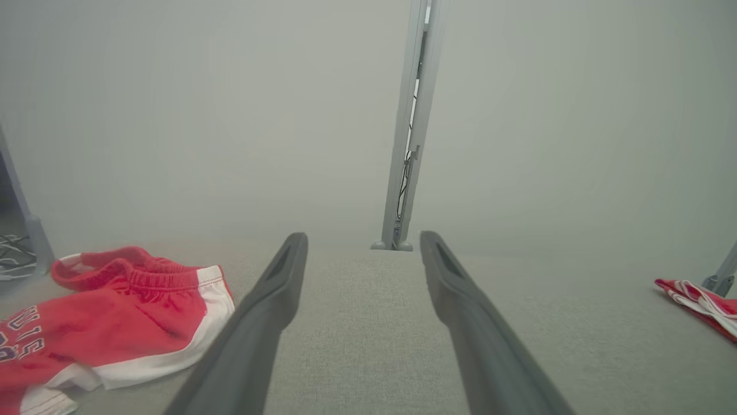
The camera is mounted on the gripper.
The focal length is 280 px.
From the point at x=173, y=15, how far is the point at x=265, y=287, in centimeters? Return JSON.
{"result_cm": 72.4}
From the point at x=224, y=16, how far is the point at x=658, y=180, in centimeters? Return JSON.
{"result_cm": 108.8}
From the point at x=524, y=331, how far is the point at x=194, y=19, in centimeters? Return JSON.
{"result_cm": 77.0}
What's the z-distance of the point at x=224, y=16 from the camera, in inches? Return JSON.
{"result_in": 21.3}
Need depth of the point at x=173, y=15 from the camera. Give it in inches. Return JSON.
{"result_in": 21.1}
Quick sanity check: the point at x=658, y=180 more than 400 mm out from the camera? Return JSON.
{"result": true}
